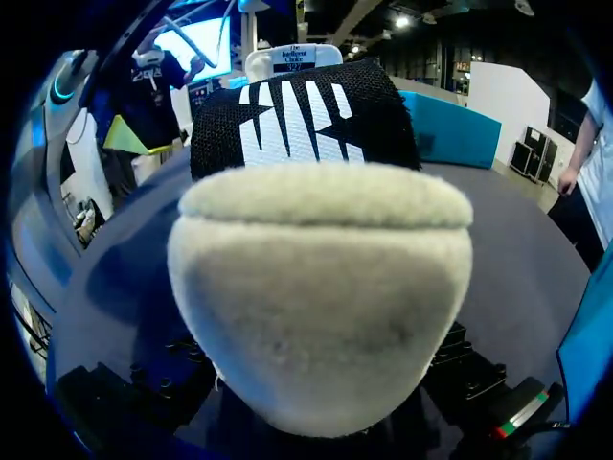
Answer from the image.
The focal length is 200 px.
Q: Compared with point (422, 133), is point (458, 100) closer to the camera? Answer in JSON.
A: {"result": false}
Q: Let me know the depth of point (476, 151). Use cm. Round it. Answer in JSON.
A: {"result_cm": 35}
Q: Give me the depth of point (463, 151). Use cm. Round it. Answer in JSON.
A: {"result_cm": 35}
Q: Depth estimate for point (217, 281), please. Use cm. Round it. Answer in JSON.
A: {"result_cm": 4}
Q: dist point (463, 151) to point (458, 100) in cm? Round it. Answer in JSON.
A: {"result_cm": 706}
Q: Point (427, 89) is how far from the camera in cm? Round it. Answer in JSON.
A: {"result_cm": 450}
Q: What's the camera depth reading for point (406, 81) in cm? Round it. Answer in JSON.
A: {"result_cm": 461}
